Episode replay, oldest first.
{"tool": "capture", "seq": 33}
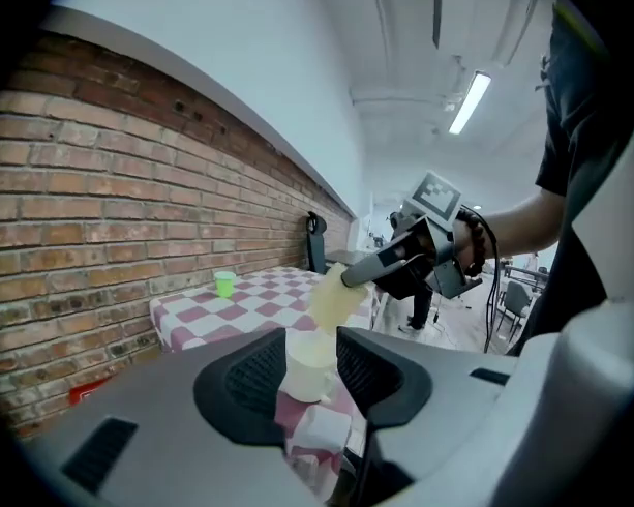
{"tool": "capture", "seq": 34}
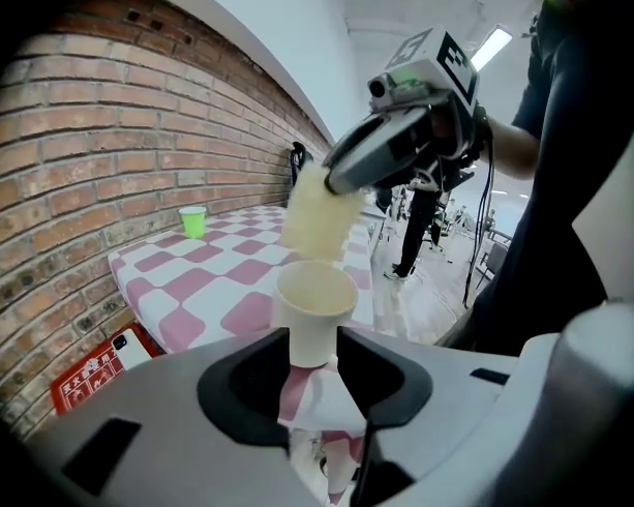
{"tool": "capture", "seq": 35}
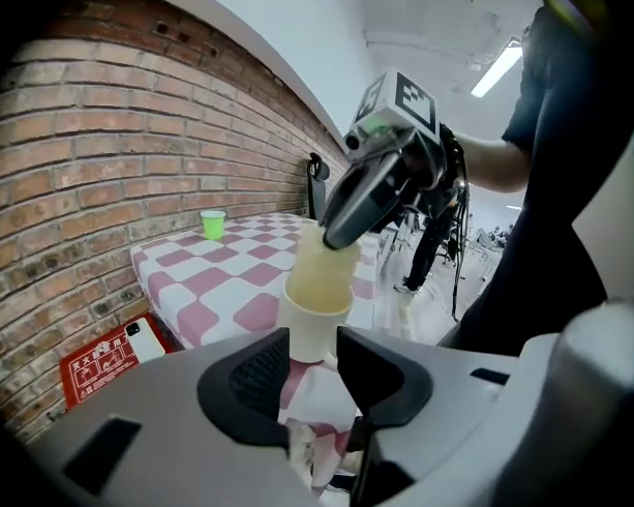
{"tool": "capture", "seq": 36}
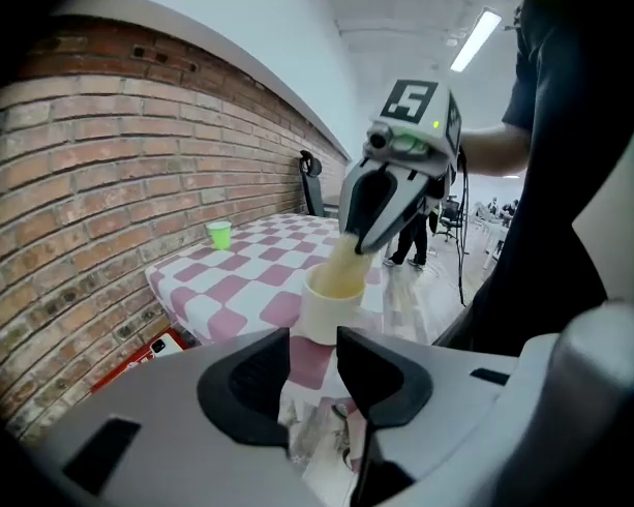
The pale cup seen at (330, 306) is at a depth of 0.18 meters.
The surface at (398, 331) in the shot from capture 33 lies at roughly 1.73 meters from the camera.
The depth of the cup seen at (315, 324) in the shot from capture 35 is 0.14 meters.
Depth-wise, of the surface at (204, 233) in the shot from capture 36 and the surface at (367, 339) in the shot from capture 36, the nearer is the surface at (367, 339) in the shot from capture 36.
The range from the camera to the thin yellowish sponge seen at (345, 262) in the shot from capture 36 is 0.18 meters.
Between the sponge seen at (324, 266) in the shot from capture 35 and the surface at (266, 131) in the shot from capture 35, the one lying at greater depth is the surface at (266, 131) in the shot from capture 35.
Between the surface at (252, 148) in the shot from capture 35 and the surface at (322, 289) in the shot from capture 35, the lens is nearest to the surface at (322, 289) in the shot from capture 35.
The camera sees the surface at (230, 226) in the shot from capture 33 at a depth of 0.63 meters.
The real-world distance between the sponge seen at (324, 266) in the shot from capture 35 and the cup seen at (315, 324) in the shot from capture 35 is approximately 0.06 meters.
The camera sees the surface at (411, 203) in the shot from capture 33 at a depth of 0.17 meters.
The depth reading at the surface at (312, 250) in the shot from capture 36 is 0.50 meters.
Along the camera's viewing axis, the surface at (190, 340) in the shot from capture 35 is 0.17 meters out.
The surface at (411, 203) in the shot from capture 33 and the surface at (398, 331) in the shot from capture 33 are 2.09 meters apart.
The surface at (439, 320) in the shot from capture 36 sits 1.19 meters from the camera.
